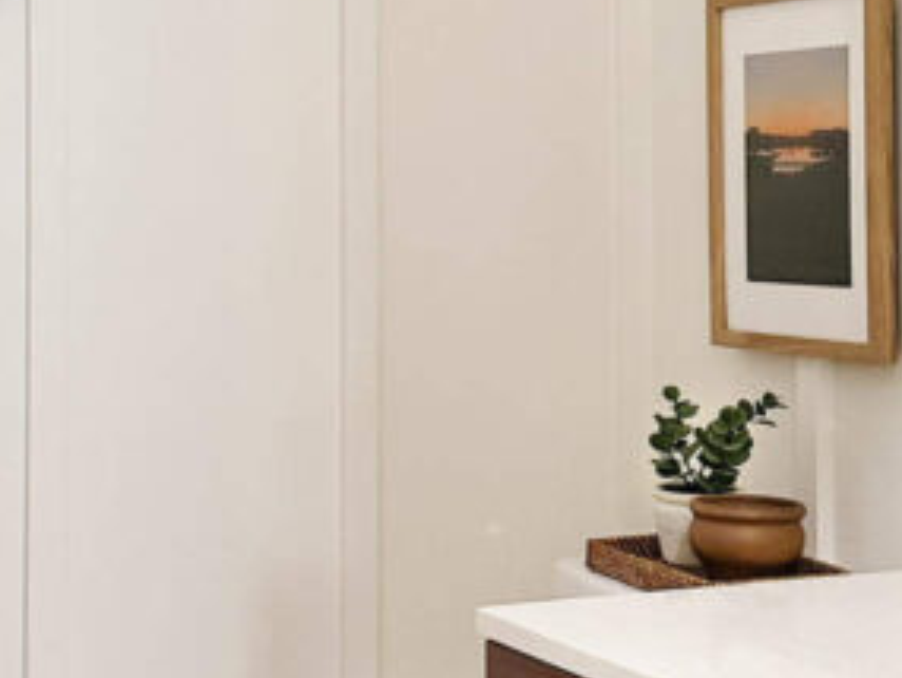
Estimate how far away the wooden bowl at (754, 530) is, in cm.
224.2
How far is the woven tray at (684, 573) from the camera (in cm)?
239.1
